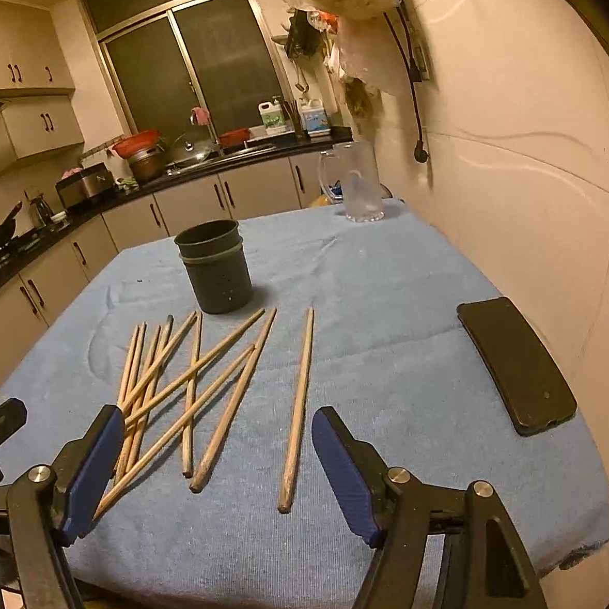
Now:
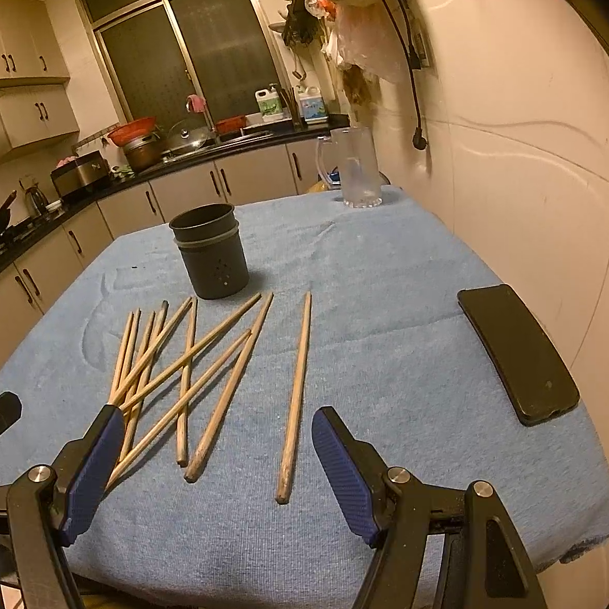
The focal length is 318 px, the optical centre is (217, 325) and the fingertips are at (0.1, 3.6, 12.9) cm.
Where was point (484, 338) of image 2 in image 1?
[482, 351]
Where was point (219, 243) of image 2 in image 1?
[223, 259]
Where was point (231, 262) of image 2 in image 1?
[235, 277]
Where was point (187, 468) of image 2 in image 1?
[192, 479]
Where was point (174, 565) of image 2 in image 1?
[178, 571]
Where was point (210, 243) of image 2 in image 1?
[215, 259]
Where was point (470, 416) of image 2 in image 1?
[469, 428]
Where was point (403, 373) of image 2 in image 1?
[403, 386]
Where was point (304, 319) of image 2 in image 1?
[306, 333]
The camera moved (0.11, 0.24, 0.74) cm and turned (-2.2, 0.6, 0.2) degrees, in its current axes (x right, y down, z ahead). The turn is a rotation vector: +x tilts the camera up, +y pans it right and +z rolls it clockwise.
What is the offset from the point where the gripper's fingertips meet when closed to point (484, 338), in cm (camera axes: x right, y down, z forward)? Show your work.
Same point in image 1: (482, 351)
Lens distortion: too large to triangulate
Depth ~ 20.6 cm
Right of the camera ~ 23.4 cm
Down from the camera ~ 1.1 cm
Offset = (right, down, depth) - fingertips = (23.4, 1.1, 20.6) - (0.1, 3.6, 12.9) = (23.3, -2.5, 7.7) cm
If I closed now, would that point be between the fingertips? no
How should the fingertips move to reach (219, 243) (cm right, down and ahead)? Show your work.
Same point in image 1: (223, 259)
Lens distortion: small
With the camera's turn undone = (223, 259) rotated by (2.2, -0.6, -0.2) degrees = (219, 246)
Disparity in y = 246 - 243 = 3 px, too small to triangulate
Depth ~ 35.4 cm
Right of the camera ~ 0.2 cm
Down from the camera ~ -9.4 cm
Offset = (right, down, depth) - fingertips = (0.2, -9.4, 35.4) - (0.1, 3.6, 12.9) = (0.1, -13.0, 22.5) cm
If I closed now, would that point be between the fingertips? no
